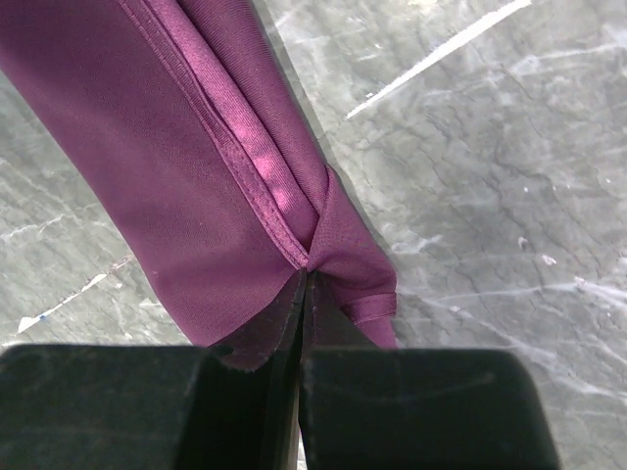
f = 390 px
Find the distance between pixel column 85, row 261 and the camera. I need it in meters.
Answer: 0.185
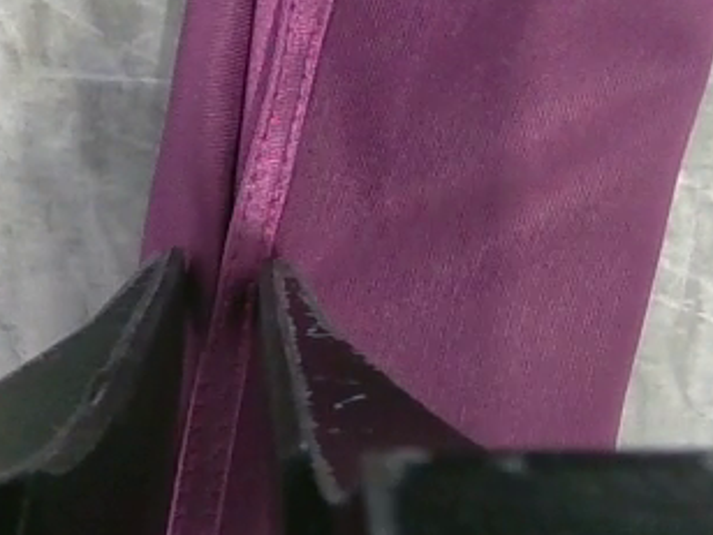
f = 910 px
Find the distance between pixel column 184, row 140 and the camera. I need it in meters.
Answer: 0.146
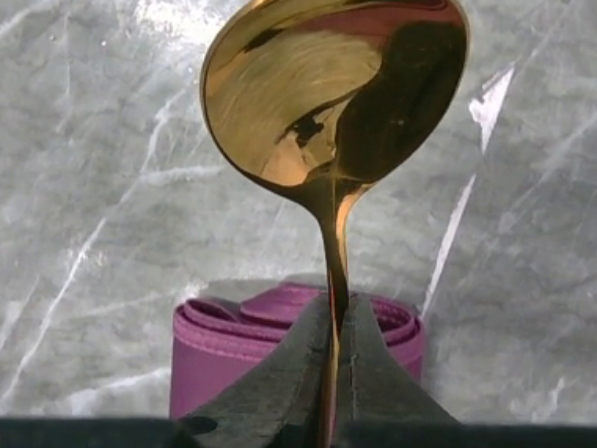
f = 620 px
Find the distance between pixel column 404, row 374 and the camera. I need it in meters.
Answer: 0.094
